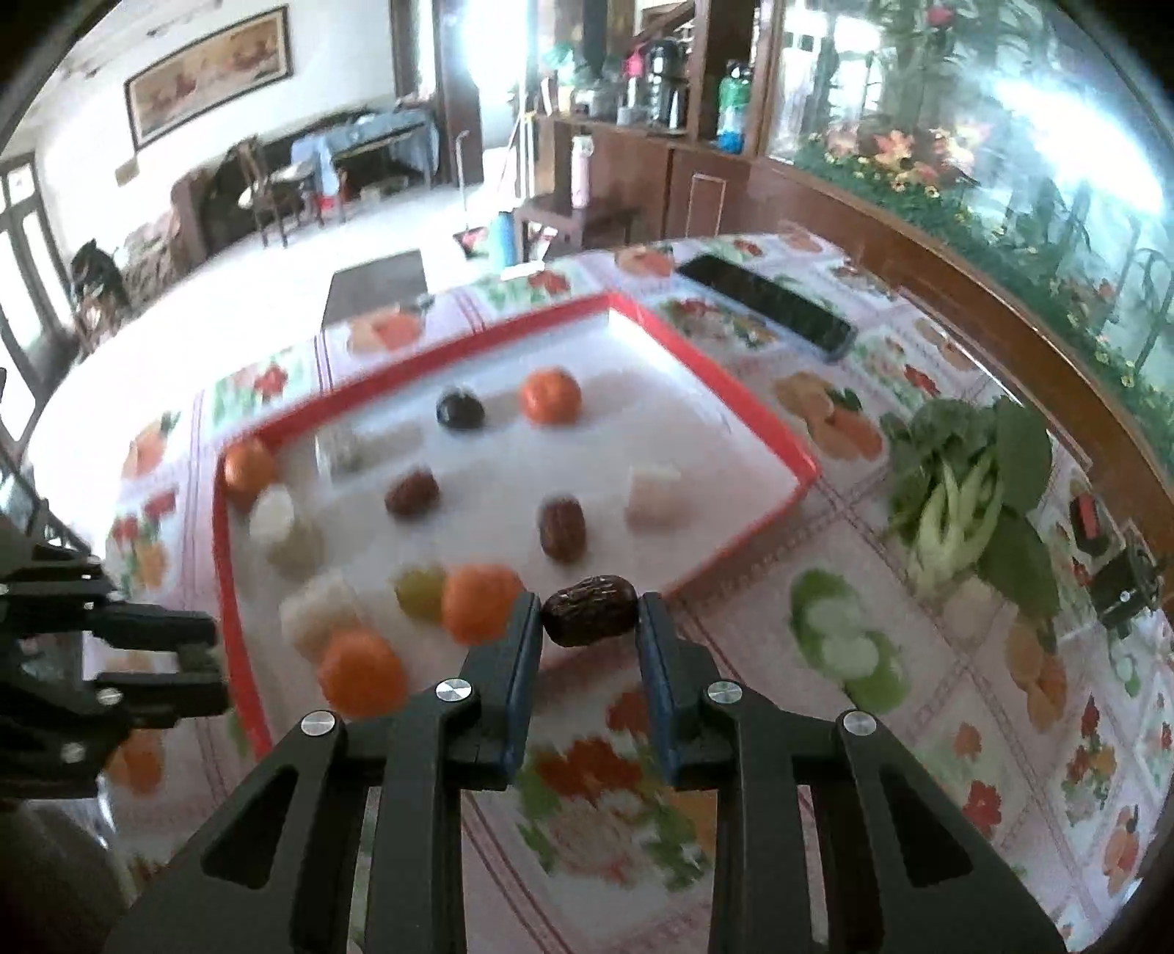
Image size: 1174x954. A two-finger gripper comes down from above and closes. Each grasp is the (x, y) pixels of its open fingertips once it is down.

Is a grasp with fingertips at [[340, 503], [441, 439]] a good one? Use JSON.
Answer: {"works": false, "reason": "misses"}

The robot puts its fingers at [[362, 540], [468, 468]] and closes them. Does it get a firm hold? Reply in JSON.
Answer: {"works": true}

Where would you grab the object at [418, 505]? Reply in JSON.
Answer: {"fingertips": [[395, 465], [438, 544]]}

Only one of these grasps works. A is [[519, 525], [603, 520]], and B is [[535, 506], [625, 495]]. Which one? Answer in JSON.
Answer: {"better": "A", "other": "slips"}

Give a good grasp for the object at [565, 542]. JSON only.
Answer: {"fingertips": [[517, 539], [607, 534]]}

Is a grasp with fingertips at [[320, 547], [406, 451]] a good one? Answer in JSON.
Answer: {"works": false, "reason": "finger_hits_object"}

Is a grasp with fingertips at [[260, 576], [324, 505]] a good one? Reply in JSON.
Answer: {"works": true}

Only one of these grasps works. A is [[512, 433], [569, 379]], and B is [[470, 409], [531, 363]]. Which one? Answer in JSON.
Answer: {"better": "A", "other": "misses"}

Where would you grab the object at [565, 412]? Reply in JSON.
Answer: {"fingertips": [[515, 442], [589, 385]]}

